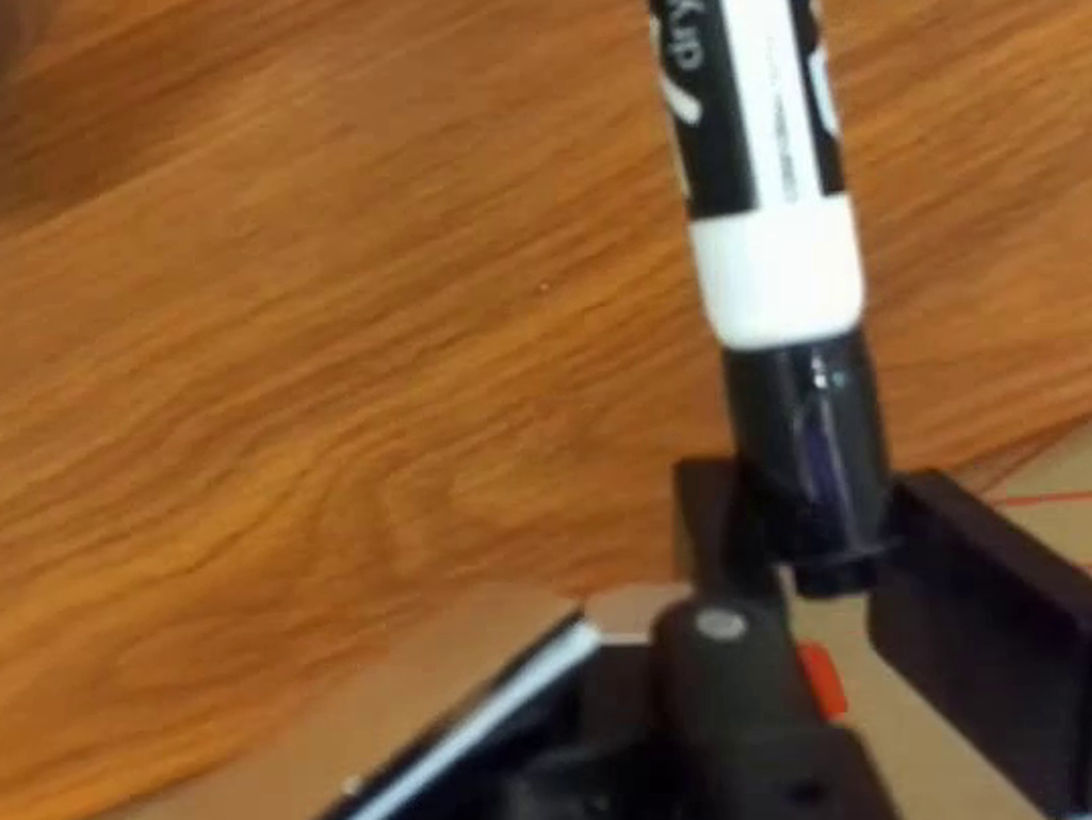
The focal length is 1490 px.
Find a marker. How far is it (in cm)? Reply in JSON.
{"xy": [760, 177], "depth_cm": 15.1}
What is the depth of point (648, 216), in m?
0.284
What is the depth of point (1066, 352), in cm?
30.3
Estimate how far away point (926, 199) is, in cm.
28.7
